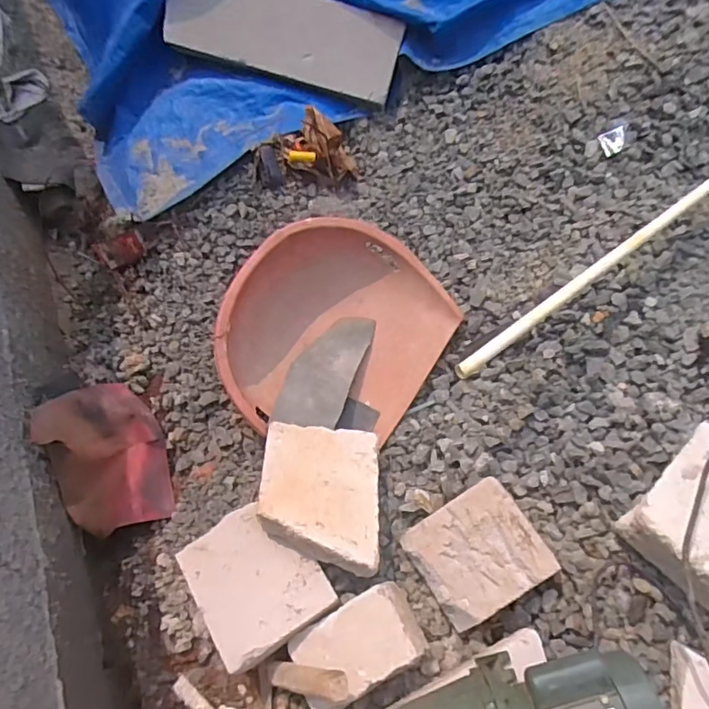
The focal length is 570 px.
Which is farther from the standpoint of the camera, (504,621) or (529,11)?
(529,11)

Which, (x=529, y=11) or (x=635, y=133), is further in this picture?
(x=529, y=11)

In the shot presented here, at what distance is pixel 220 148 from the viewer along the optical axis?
1312 millimetres

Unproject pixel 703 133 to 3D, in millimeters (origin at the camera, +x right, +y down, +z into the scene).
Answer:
(648, -411, 1052)

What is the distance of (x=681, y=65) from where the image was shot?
1.054 meters

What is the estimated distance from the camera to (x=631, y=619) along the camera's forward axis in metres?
0.822

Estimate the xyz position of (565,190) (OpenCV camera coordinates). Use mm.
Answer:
(406, -316, 1088)

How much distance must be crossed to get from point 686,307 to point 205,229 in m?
0.957

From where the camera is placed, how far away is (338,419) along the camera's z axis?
104.2cm

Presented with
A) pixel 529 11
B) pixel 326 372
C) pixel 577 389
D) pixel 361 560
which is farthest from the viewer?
pixel 529 11

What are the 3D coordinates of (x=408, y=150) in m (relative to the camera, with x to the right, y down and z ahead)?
(0.125, -0.469, 1.301)

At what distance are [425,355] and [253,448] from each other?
0.372 m

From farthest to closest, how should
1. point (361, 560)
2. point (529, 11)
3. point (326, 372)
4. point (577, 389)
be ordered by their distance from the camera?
1. point (529, 11)
2. point (326, 372)
3. point (577, 389)
4. point (361, 560)

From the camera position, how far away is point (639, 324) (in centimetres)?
95.1

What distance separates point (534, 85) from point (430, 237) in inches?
14.90

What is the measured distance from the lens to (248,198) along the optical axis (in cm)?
124.8

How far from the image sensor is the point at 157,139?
132.1 cm

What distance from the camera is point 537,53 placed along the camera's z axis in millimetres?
1177

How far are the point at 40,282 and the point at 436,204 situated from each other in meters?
0.972

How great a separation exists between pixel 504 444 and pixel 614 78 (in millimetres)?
729

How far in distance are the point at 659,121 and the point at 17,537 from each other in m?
1.336

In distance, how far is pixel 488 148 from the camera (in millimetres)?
1190

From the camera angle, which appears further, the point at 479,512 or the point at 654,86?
the point at 654,86
